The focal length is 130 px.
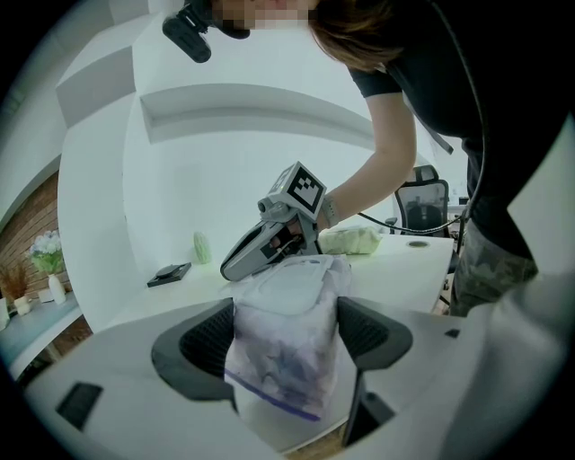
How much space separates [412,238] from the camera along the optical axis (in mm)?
339

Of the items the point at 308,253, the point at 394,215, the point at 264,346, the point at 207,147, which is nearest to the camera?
the point at 264,346

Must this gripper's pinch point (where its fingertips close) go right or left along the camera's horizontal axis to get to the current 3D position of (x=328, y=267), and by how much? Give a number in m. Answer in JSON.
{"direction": "right", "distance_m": 0.033}

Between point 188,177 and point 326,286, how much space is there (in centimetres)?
64.1

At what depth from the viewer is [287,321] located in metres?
0.086

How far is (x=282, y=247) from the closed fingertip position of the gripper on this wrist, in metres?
0.086

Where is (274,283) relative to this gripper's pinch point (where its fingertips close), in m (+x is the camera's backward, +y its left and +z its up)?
(-0.010, 0.019, 0.005)

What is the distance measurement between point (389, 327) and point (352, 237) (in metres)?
0.282

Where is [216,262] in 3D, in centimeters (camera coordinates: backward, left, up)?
(-47.3, 26.1, -12.0)

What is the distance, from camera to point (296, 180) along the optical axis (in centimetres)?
17.9

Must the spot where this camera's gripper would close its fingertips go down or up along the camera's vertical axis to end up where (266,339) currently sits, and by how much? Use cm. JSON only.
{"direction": "down", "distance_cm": 2.3}

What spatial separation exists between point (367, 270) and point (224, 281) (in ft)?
1.039

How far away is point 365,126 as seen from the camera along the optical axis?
813 millimetres

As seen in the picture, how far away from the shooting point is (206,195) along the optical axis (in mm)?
516

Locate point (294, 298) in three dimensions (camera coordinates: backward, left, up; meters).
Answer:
(-0.103, -0.006, -0.055)

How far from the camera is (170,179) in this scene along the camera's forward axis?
44.6 cm

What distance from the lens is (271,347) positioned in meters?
0.077

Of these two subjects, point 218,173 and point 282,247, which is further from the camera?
point 218,173

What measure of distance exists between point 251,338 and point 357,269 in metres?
0.228

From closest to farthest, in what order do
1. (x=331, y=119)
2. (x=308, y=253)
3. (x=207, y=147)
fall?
(x=308, y=253) < (x=207, y=147) < (x=331, y=119)

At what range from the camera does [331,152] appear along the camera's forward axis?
0.770 meters

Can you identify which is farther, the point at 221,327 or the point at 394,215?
the point at 394,215

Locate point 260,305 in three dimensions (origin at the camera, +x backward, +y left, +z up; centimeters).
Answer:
(-10.1, 2.0, -6.0)

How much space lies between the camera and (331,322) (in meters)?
0.093

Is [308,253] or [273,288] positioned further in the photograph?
[308,253]

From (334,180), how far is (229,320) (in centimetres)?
87.1

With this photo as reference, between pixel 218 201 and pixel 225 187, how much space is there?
0.069m
